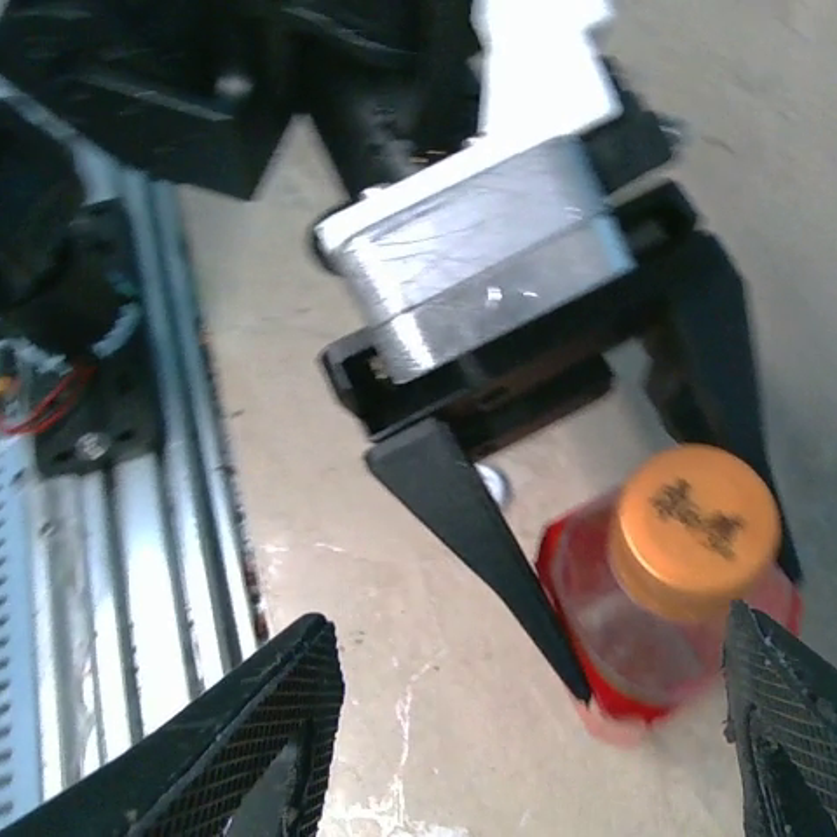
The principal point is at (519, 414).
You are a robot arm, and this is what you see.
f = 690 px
Operator: How far and in which direction is the bottle from the gripper's fingertips? Give it as x, y, z in cm using camera axes x right, y down, z forward.
Robot: [2.1, -0.5, 2.7]
